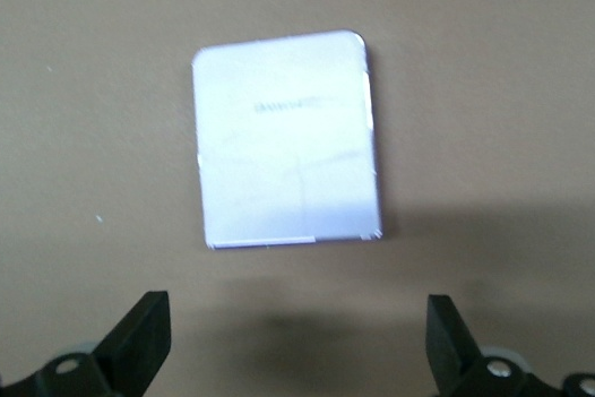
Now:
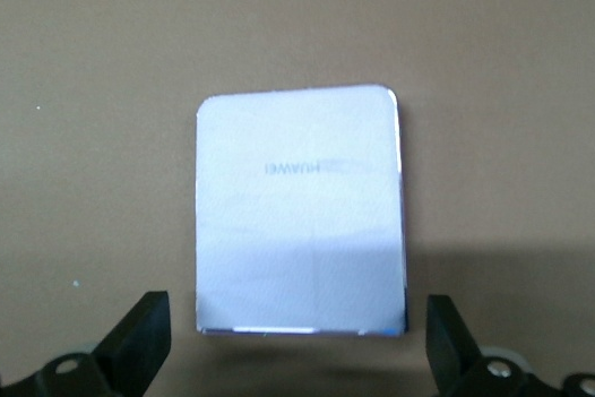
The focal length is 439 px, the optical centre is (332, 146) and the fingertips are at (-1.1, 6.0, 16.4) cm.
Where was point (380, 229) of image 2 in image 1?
[354, 152]
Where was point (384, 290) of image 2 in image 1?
[359, 203]
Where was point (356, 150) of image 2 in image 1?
[332, 88]
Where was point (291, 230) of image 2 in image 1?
[280, 158]
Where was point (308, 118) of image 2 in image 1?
[289, 62]
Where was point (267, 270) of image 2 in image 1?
[262, 194]
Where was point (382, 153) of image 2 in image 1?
[354, 89]
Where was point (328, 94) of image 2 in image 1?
[305, 41]
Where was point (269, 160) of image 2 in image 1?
[258, 100]
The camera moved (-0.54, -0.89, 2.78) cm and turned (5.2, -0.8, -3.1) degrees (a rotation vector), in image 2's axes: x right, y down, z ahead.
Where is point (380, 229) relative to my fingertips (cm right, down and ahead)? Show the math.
Same point in image 1: (354, 152)
Lens distortion: small
With the camera's turn undone = (354, 152) rotated by (-5.2, 0.8, 3.1) degrees = (359, 193)
Parallax in y = 193 − 229 = -36 px
Pixels from centre = 193 − 146 = 47 px
Depth = (focal length × move down − pixels from centre × move ahead) ÷ parallax = (439 × (-0.89) − 47 × 2.78) ÷ (-36) = (-390.71 − 130.66) ÷ (-36) = -521.37 ÷ (-36) = 14.5 cm
Right of the camera = (x − centre x) × depth ÷ focal length = (380 − 332) × 14.5 ÷ 439 = 1.6 cm
Down from the camera = (y − centre y) × depth ÷ focal length = (229 − 146) × 14.5 ÷ 439 = 2.7 cm
From the fingertips = (right, down, depth) − fingertips = (1.6, 2.7, 14.5) − (-1.1, 6.0, 16.4) = (2.7, -3.3, -1.9) cm
Between the fingers? no
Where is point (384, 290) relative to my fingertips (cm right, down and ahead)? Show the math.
Same point in image 1: (359, 203)
Lens distortion: small
With the camera's turn undone = (359, 203) rotated by (-5.2, 0.8, 3.1) degrees = (361, 246)
Parallax in y = 246 − 290 = -44 px
Pixels from centre = 246 − 146 = 100 px
Depth = (focal length × move down − pixels from centre × move ahead) ÷ parallax = (439 × (-0.89) − 100 × 2.78) ÷ (-44) = (-390.71 − 278) ÷ (-44) = -668.71 ÷ (-44) = 15.2 cm
Right of the camera = (x − centre x) × depth ÷ focal length = (384 − 332) × 15.2 ÷ 439 = 1.8 cm
Down from the camera = (y − centre y) × depth ÷ focal length = (290 − 146) × 15.2 ÷ 439 = 5.0 cm
From the fingertips = (right, down, depth) − fingertips = (1.8, 5.0, 15.2) − (-1.1, 6.0, 16.4) = (2.9, -1.0, -1.2) cm
Between the fingers? maybe
